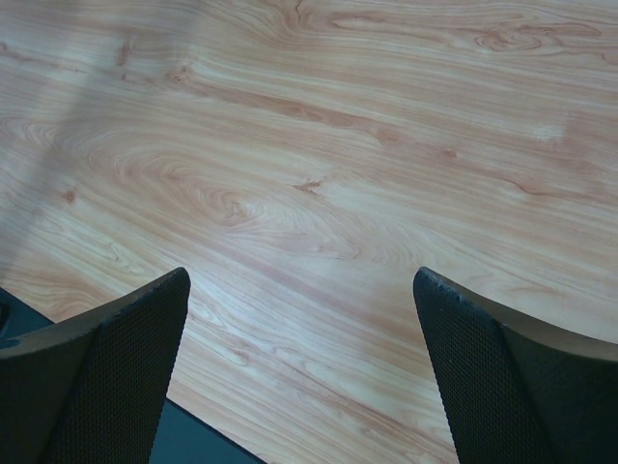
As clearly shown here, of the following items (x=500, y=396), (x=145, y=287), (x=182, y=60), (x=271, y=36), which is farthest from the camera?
(x=182, y=60)

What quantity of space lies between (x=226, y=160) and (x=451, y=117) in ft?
0.630

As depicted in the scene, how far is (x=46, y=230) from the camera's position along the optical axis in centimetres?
38.7

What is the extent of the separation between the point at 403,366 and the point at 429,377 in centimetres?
1.8

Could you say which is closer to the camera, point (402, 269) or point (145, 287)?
point (145, 287)

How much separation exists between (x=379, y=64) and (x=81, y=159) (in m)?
0.319

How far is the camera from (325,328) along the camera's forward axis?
0.906ft

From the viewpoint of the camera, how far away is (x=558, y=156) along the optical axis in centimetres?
25.4

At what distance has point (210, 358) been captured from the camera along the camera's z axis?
299 mm

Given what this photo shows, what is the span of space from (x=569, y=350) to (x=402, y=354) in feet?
0.643

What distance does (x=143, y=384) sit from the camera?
0.109m

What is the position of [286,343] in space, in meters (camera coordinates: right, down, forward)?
(-0.014, 0.086, 0.283)

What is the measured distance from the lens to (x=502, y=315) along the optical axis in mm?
97

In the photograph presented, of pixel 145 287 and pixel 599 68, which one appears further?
pixel 599 68

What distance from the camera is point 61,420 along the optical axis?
0.073 metres

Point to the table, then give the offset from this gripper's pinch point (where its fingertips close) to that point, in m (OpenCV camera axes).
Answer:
(338,145), offset (0.029, -0.090, 0.158)

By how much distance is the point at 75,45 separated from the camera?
44.4 cm

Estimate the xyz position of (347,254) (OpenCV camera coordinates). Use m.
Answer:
(0.032, 0.018, 0.284)
